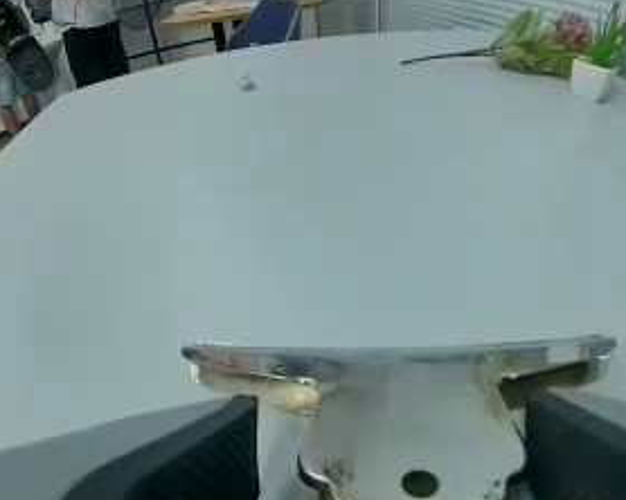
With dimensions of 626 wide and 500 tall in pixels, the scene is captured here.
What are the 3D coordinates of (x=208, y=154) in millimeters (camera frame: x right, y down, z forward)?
(-93, -82, 294)

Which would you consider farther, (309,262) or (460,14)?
(460,14)

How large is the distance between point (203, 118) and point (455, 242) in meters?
0.313

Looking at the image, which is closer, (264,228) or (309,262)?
(309,262)

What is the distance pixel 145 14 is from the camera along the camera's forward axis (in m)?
2.366

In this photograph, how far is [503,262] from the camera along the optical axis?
154mm

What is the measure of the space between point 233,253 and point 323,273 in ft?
0.182

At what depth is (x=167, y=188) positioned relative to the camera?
261mm

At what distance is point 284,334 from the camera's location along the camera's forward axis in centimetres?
15.0

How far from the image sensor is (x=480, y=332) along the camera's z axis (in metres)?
0.130

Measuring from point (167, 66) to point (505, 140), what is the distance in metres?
0.655

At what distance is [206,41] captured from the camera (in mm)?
2936

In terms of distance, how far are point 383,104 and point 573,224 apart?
0.765 ft

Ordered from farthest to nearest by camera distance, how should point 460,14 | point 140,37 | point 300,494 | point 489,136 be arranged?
point 140,37, point 460,14, point 489,136, point 300,494

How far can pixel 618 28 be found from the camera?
256 mm

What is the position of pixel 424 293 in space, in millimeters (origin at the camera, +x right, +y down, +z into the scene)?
(51, 21, 151)

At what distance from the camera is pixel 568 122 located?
10.40 inches

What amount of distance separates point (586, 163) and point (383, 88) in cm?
24.4

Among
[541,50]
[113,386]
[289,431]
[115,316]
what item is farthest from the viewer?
[541,50]

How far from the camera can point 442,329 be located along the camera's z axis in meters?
0.135

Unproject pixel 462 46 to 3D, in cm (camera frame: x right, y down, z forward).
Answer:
(27.1, -39.4, 53.8)

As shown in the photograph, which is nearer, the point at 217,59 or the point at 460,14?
the point at 217,59

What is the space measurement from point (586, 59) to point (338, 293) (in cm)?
43.4
